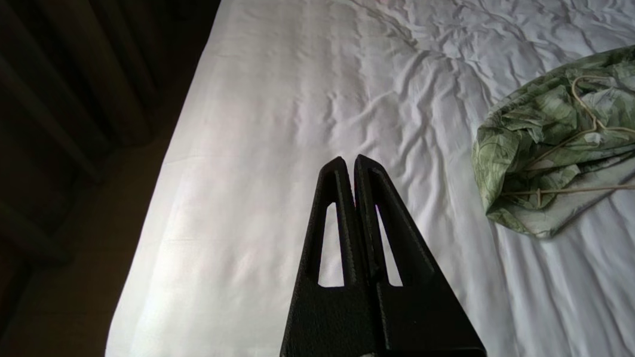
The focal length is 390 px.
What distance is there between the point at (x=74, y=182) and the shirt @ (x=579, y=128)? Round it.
126 centimetres.
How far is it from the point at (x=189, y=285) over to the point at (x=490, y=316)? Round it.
40 centimetres.
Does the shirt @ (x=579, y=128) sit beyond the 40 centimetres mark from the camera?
Yes.
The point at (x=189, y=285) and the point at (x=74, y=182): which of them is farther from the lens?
The point at (x=74, y=182).
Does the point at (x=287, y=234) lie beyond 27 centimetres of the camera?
Yes.
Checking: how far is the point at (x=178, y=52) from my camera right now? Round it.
174 centimetres.
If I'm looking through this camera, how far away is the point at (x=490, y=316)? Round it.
49 centimetres.
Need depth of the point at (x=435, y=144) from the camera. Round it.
67 centimetres.
